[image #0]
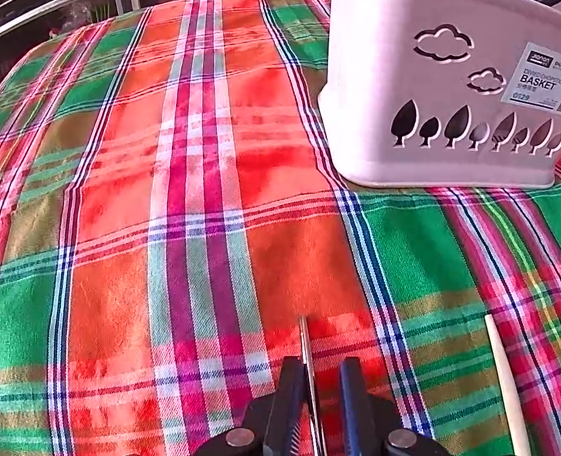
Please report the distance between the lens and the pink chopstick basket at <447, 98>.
14.1 cm
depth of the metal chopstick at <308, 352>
12.5 cm
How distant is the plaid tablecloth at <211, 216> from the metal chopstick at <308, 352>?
7.5 cm
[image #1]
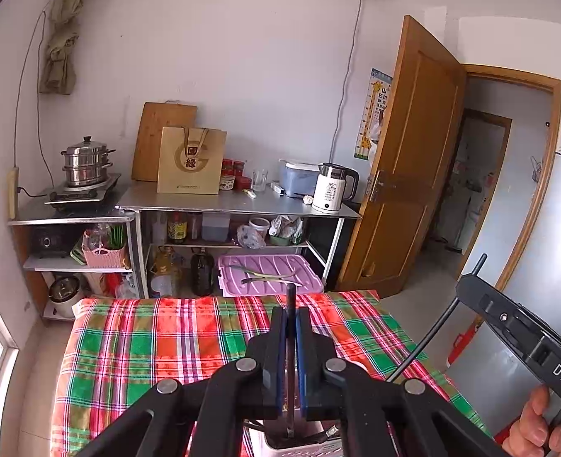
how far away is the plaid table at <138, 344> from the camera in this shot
39.8 cm
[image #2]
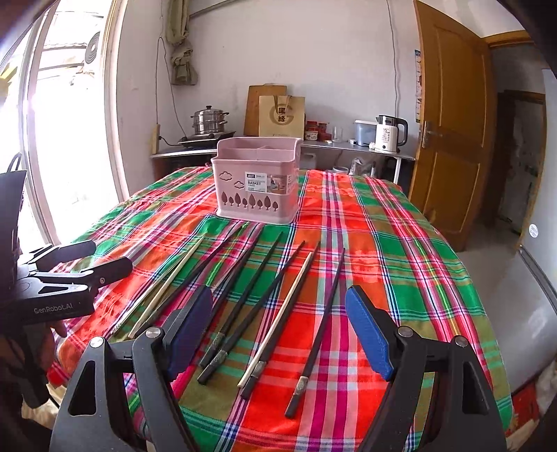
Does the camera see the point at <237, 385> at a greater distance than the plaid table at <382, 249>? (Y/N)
N
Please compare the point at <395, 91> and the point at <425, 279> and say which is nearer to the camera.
The point at <425, 279>
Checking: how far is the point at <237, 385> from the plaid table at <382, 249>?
26.9 cm
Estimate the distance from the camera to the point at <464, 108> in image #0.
14.6 cm
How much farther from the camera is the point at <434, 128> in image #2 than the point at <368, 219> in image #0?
80.4 cm
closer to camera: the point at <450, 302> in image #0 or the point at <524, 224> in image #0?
The point at <450, 302> in image #0
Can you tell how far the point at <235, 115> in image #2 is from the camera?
158.3 cm
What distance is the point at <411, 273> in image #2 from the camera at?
25.2 cm
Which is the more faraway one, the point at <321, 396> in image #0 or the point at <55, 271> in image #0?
The point at <55, 271> in image #0
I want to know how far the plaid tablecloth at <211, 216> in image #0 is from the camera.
16.2 cm
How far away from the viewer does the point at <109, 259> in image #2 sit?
26.8 cm
